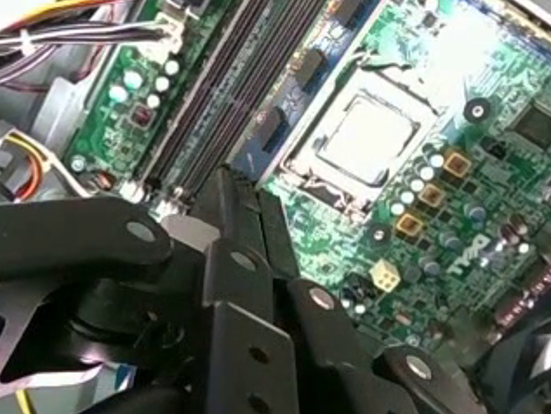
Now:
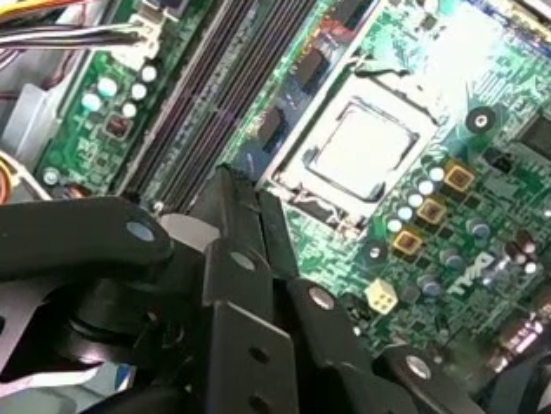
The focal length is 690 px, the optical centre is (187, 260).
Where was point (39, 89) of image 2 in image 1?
[67, 82]
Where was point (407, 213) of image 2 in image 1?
[409, 197]
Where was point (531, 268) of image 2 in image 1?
[524, 249]
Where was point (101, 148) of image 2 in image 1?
[125, 137]
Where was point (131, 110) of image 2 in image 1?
[154, 101]
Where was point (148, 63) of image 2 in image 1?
[172, 58]
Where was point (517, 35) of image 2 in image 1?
[510, 32]
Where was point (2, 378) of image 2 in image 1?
on the gripper
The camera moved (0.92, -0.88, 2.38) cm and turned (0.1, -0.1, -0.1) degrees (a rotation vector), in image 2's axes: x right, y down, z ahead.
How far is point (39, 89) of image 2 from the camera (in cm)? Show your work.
Match in image 1: (67, 82)
Lens distortion: small
Corrected for the turn = (67, 82) rotated by (-0.1, 0.1, 0.1) degrees = (69, 83)
Disparity in x = 69 − 39 = 30 px
Pixels from centre = 69 − 187 = -118 px
Depth = (focal length × move right − pixels from centre × move ahead) / disparity = (690 × 0.92 − (-118) × 2.38) / 30 = (634.8 − (-280.84)) / 30 = 915.64 / 30 = 30.5 cm
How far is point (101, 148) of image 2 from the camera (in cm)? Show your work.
Match in image 1: (125, 137)
Lens distortion: small
Corrected for the turn = (125, 137) rotated by (-0.1, 0.1, 0.1) degrees = (126, 138)
Disparity in x = 126 − 101 = 25 px
Pixels from centre = 126 − 187 = -61 px
Depth = (focal length × move right − pixels from centre × move ahead) / disparity = (690 × 0.92 − (-61) × 2.38) / 25 = (634.8 − (-145.18)) / 25 = 779.98 / 25 = 31.2 cm
